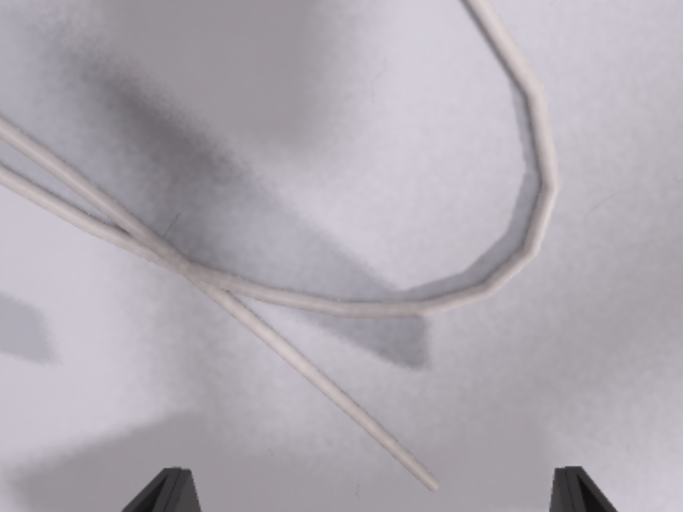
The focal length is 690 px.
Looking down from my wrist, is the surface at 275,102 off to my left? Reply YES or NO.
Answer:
YES
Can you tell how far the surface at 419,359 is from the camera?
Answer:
6 in
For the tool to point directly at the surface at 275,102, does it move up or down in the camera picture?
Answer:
up
